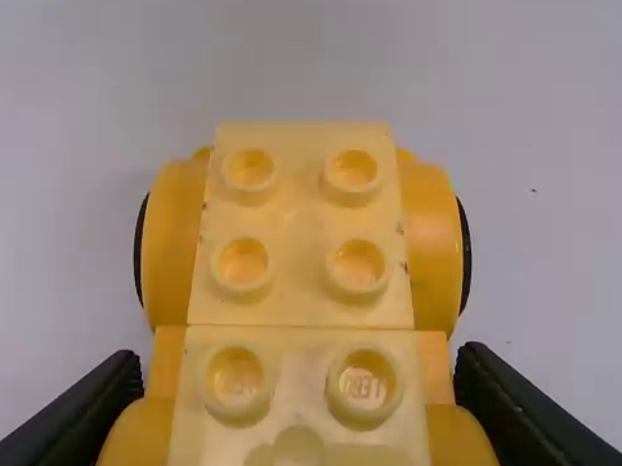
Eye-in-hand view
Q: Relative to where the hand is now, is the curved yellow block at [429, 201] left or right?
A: right
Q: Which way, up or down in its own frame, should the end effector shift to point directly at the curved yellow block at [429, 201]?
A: up
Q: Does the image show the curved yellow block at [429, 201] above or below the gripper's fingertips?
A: above
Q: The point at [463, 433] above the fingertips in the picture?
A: no
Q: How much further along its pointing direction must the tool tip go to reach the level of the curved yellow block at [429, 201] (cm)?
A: 1.1
